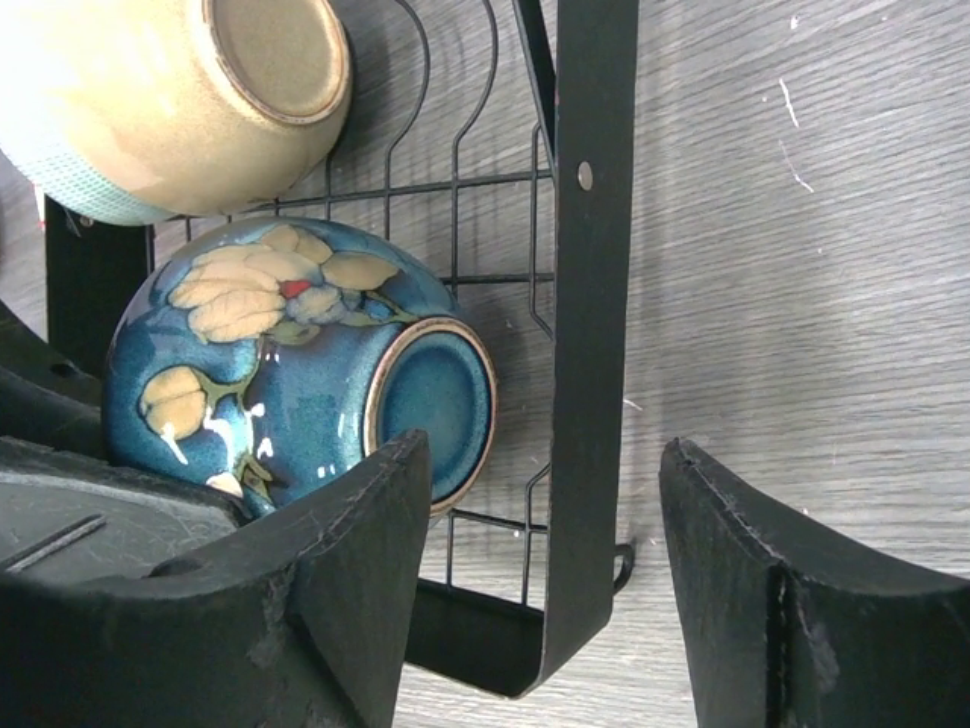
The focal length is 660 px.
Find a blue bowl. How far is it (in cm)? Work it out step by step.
Pixel: (294, 348)
Edge pixels: (108, 367), (491, 367)
Size in pixels = 491 - 108 = 383 px
Physical size ≈ 10.7 cm
Depth = focal length · physical size / size in pixels = 660 · 10.7 / 383 = 18.4 cm
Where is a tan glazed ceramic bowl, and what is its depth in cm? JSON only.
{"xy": [165, 112], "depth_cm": 21.6}
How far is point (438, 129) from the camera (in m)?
0.27
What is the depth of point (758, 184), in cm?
21.5
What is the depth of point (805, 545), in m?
0.09
